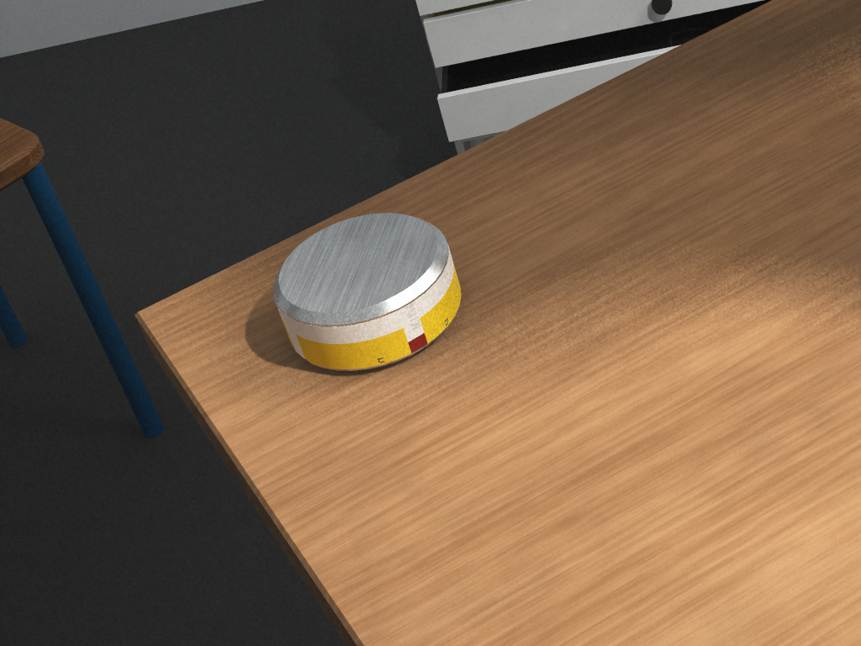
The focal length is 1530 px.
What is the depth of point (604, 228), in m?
0.747
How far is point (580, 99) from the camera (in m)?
0.851
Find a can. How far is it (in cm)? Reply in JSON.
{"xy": [367, 292], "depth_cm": 69.1}
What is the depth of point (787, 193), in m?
0.733
